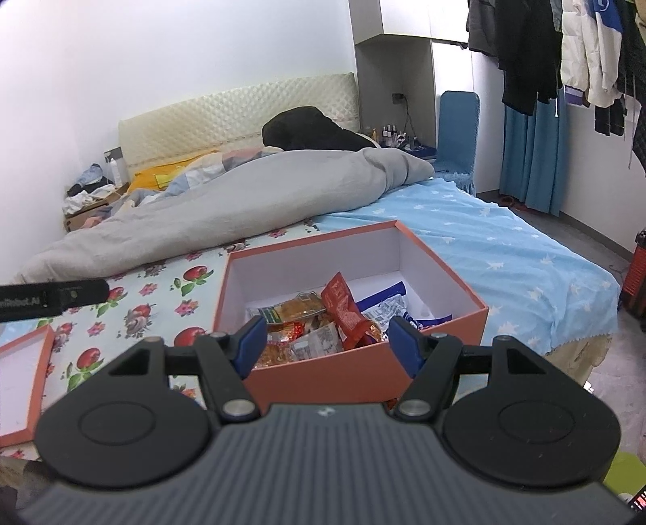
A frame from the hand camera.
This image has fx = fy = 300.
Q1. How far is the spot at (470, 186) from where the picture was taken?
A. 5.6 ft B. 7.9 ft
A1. A.

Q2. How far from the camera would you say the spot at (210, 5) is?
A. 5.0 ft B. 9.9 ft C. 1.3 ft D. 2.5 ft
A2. A.

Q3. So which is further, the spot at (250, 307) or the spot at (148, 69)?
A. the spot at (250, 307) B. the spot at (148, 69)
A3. B.

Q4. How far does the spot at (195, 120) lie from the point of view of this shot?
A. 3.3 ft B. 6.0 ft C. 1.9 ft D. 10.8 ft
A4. B.

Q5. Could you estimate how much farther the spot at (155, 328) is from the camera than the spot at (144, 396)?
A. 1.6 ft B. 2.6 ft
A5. A.

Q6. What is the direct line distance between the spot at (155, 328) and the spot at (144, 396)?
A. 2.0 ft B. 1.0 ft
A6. A.

